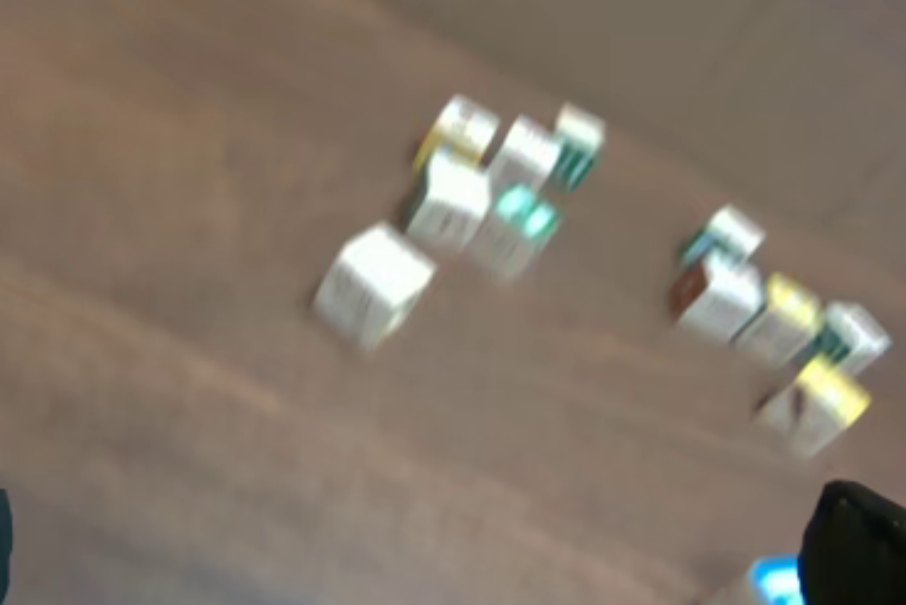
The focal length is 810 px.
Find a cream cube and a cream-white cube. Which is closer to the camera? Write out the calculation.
Cream cube: pixel (714, 292), depth ≈ 41.4 cm
Cream-white cube: pixel (381, 275), depth ≈ 30.3 cm
Compare the depths: 30.3 < 41.4
Closer to the camera: cream-white cube
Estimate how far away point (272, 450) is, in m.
0.263
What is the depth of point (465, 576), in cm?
25.8
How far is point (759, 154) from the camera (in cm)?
59.4
